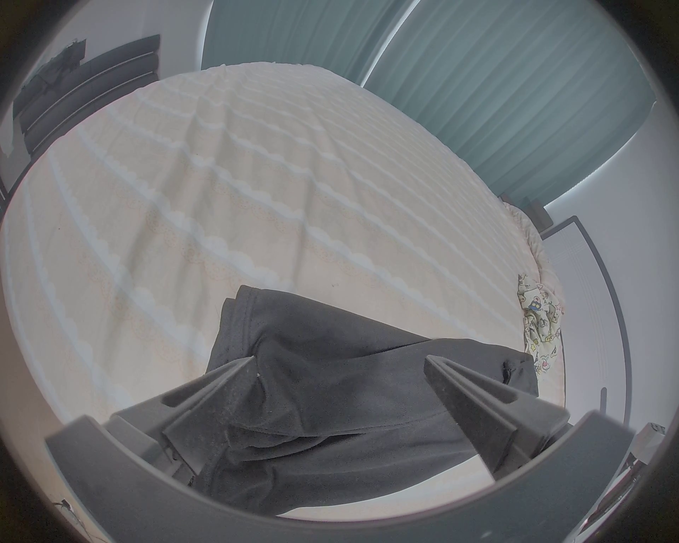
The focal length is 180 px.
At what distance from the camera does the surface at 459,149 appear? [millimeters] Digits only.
1070
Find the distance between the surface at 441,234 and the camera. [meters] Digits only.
0.324
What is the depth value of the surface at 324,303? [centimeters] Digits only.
15.6
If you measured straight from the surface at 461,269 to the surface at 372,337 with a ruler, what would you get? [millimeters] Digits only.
254
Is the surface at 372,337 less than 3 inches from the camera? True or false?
False.
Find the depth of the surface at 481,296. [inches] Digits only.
12.1
